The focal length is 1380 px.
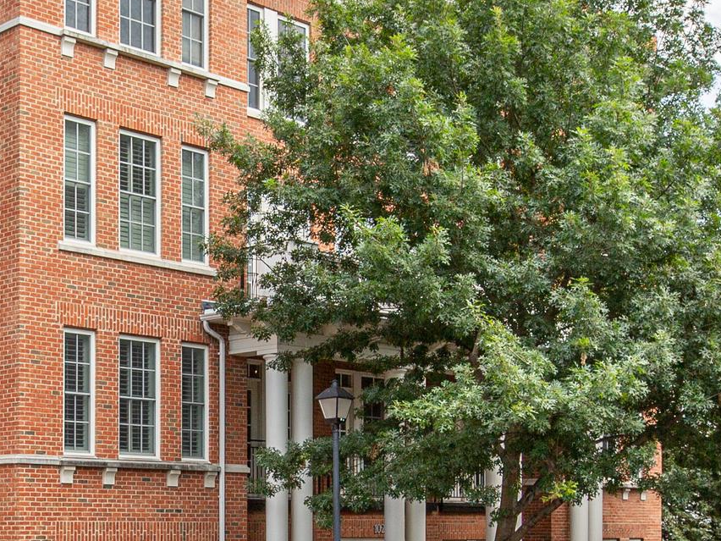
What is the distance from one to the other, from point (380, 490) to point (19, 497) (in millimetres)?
5403

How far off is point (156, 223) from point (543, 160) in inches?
290

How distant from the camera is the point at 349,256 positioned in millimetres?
19518

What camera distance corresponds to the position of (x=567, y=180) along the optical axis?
58.9ft

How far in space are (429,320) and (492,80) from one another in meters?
3.38

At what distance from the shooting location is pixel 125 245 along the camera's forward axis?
879 inches

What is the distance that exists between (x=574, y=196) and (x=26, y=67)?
8562 mm

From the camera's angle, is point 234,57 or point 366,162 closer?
point 366,162

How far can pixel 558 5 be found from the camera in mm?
18671

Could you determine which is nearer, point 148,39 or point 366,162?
point 366,162

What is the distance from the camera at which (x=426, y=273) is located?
1718cm

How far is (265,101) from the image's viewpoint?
26.1 meters

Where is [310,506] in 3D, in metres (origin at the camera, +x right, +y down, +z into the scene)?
(-0.71, 3.36, 19.80)

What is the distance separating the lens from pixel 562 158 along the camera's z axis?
62.5 feet

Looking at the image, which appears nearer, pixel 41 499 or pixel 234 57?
pixel 41 499

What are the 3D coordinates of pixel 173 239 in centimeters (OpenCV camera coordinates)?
(-315, -53, 2307)

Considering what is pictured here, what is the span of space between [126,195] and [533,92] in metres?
7.05

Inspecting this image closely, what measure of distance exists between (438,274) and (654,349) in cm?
278

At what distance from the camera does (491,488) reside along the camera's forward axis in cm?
1842

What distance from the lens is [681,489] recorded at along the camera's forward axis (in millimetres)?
19269

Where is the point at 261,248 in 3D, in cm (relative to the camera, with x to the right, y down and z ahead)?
(-147, -33, 2037)
